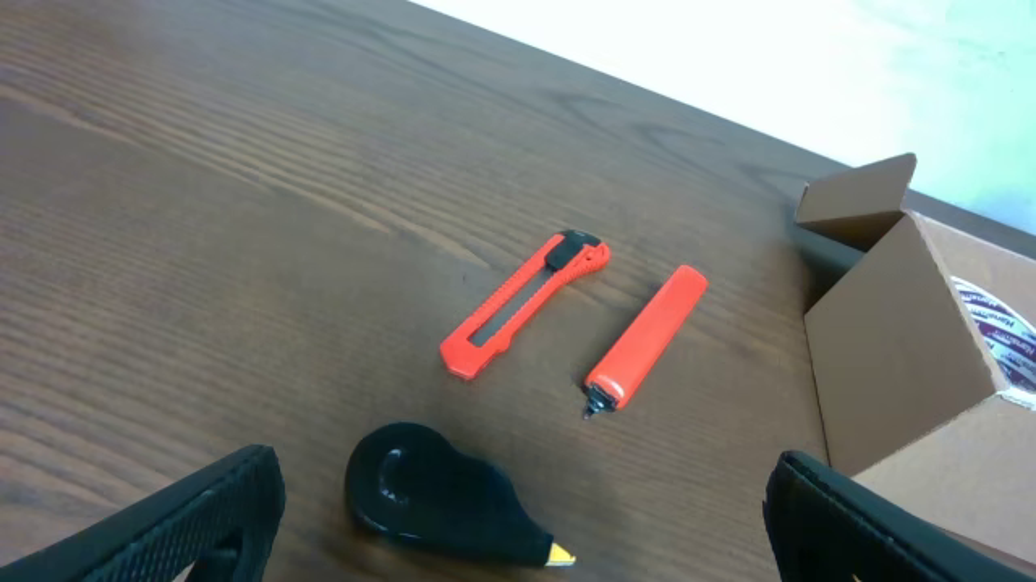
which farther the red marker at pixel (617, 377) or the red cutter at pixel (573, 256): the red cutter
the red marker at pixel (617, 377) real width: 21 millimetres
